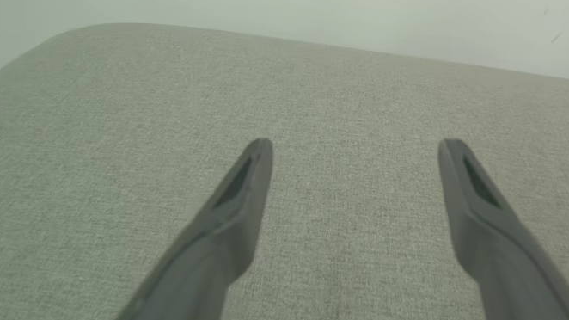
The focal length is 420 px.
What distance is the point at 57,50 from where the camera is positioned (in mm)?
427

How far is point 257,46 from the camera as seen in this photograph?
43.8 cm

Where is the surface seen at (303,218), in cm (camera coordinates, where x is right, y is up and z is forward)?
(1.2, -3.4, 25.3)

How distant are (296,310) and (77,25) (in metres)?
0.622

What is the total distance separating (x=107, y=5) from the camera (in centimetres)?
64.0

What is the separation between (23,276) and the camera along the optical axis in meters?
0.233

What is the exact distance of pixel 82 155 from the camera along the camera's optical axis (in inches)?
11.72

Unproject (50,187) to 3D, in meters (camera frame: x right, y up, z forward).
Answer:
(-0.139, -0.015, 0.276)

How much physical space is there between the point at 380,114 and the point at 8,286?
0.832ft

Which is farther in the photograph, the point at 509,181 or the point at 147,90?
the point at 147,90

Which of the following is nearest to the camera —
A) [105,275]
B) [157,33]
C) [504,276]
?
[504,276]

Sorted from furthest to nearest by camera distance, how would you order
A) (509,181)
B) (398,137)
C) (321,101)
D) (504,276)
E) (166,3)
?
1. (166,3)
2. (321,101)
3. (398,137)
4. (509,181)
5. (504,276)

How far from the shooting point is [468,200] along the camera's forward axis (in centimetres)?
7.9

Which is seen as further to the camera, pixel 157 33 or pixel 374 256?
pixel 157 33

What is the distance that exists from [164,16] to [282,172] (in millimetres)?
457

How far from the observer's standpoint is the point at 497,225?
0.073m

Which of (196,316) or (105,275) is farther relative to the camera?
(105,275)

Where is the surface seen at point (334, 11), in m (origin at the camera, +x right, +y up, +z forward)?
(0.072, 0.217, 0.592)

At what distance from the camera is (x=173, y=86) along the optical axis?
0.362m

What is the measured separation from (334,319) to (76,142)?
21.1 cm

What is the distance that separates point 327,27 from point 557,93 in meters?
0.335

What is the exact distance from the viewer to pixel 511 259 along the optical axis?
68 millimetres

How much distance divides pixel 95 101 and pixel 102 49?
105 millimetres
